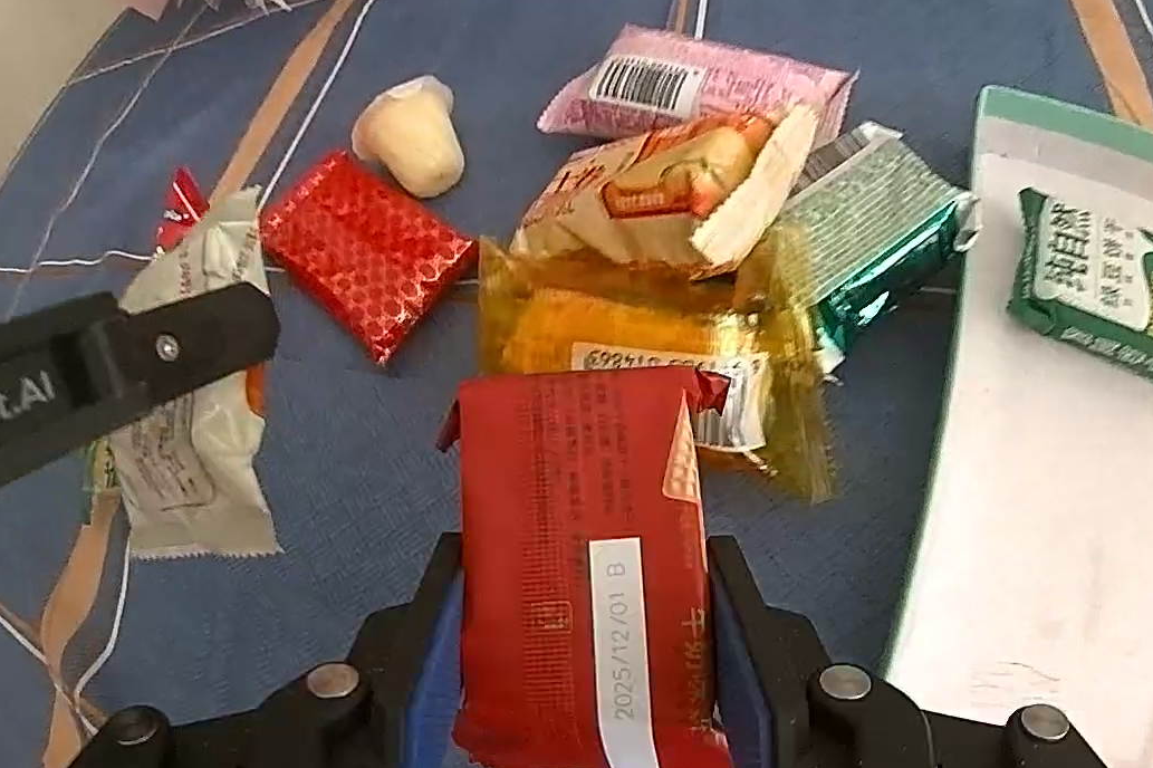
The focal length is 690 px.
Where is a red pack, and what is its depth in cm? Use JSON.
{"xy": [588, 669], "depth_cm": 9.9}
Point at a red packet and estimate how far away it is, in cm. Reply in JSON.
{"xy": [346, 236], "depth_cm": 26.4}
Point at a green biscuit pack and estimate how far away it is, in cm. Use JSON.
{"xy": [1103, 286], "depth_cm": 15.8}
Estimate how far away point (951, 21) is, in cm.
24.8
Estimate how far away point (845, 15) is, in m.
0.263
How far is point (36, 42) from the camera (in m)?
0.611
